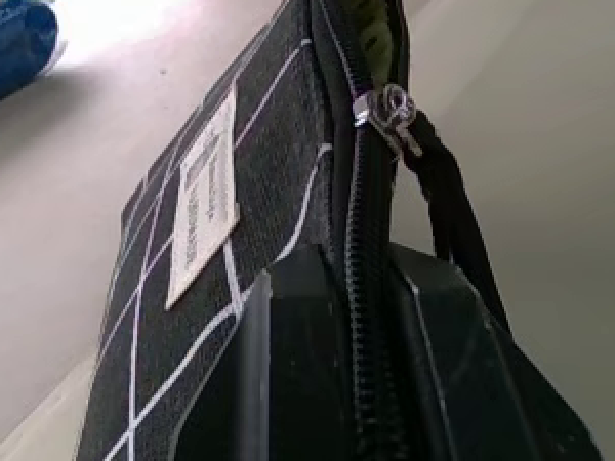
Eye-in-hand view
Find the real distance, not the image one, between the spot at (124, 341) and the spot at (83, 72). (Unit: cm) Digits only.

36.4

the camera and the spot at (464, 373) less than 9 cm apart? Write 1 for yes and 0 for no.

1

Of the spot at (124, 341) and the spot at (130, 33), which has the smaller depth?

spot at (124, 341)

From where this photo was taken, how far away is the spot at (386, 457)? (Unit: cm) Digits only.

6.9

Depth ordering question: the spot at (83, 72) in front of the spot at (271, 232) relative to the camera? Write 1 for yes and 0 for no.

0

